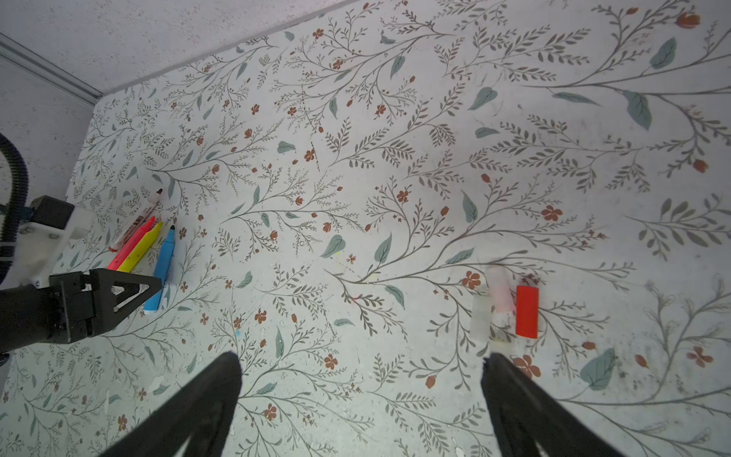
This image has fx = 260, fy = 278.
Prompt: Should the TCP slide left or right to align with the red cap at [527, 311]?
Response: right

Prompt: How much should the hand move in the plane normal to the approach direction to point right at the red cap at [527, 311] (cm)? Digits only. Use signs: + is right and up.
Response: (13.7, -6.8)

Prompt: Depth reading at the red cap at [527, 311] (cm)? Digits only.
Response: 20.9

